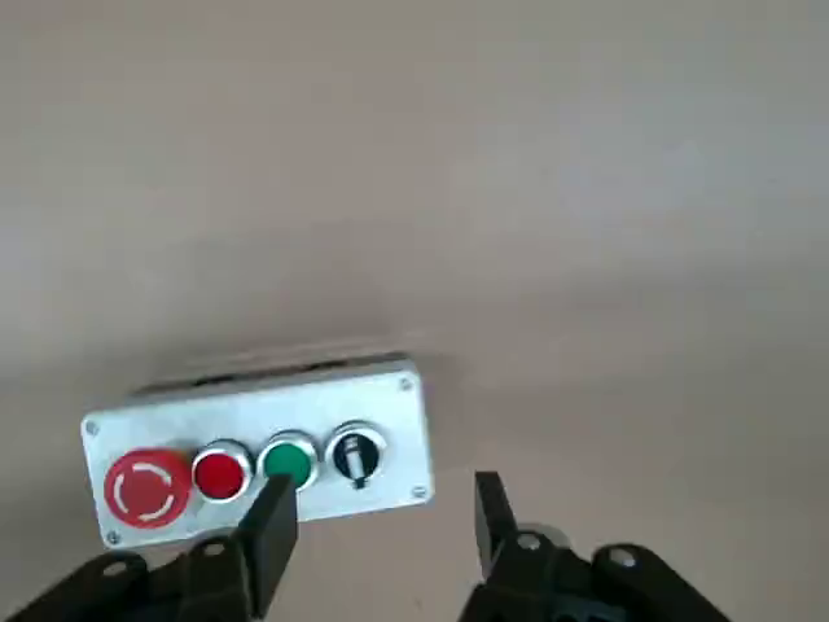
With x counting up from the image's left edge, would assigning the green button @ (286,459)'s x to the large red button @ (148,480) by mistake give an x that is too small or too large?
Too large.
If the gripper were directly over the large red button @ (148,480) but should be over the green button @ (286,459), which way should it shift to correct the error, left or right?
Right.
